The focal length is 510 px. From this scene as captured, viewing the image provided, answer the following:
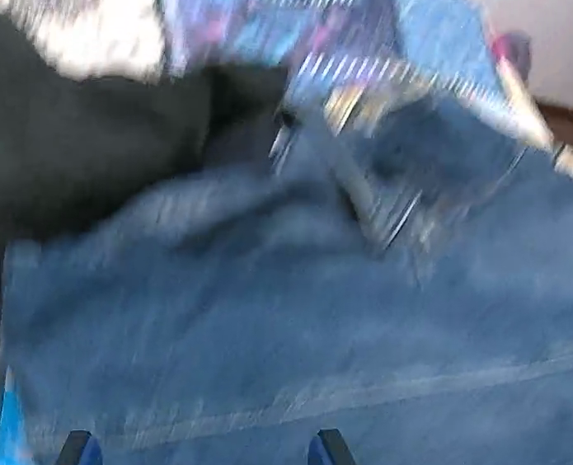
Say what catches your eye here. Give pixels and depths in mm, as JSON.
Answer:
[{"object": "black garment", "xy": [7, 171], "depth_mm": 238}, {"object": "blue denim jacket", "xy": [369, 346], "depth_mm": 247}]

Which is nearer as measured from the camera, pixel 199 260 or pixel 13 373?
pixel 13 373

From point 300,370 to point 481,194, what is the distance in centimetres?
17.3

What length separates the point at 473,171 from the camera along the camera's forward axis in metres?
0.316

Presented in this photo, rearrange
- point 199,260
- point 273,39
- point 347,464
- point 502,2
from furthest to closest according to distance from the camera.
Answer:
point 502,2 → point 273,39 → point 199,260 → point 347,464

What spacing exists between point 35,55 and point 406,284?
29.6 centimetres

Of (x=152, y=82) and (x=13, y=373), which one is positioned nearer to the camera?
(x=13, y=373)

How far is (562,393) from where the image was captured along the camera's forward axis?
0.229 meters

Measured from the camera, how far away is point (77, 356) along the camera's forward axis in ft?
0.720

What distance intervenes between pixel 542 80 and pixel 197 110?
6.718 feet

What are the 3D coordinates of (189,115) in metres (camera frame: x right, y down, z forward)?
(-0.053, -0.068, 0.282)

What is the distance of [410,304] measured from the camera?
0.271 meters

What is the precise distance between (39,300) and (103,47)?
29.3 cm

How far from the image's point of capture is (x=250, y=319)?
249mm

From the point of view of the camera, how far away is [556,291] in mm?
288

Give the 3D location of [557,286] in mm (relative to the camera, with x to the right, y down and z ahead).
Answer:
(174, 27, 291)

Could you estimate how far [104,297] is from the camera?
0.757 feet

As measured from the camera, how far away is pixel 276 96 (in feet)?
1.089
